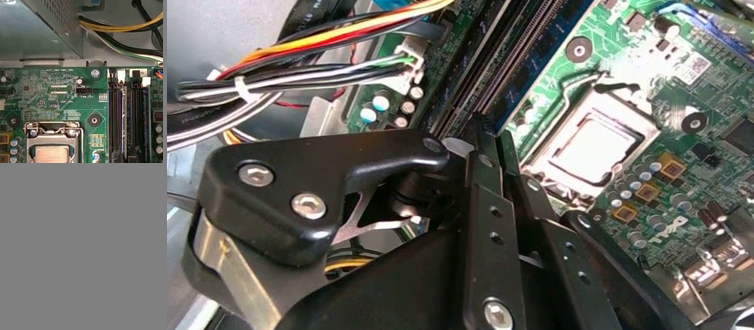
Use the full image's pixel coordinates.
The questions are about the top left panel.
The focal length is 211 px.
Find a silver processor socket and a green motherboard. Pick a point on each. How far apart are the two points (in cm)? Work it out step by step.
Silver processor socket: at (52, 160), depth ≈ 18.6 cm
Green motherboard: at (50, 91), depth ≈ 19.5 cm
Offset across the image ≈ 6.1 cm
Depth offset = 19.5 − 18.6 = 0.9 cm
Distance = √(offset across the image² + depth offset²) = √(6.1² + 0.9²) = 6.2 cm
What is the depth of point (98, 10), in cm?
21.0
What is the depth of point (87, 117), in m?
0.193
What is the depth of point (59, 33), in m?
0.119
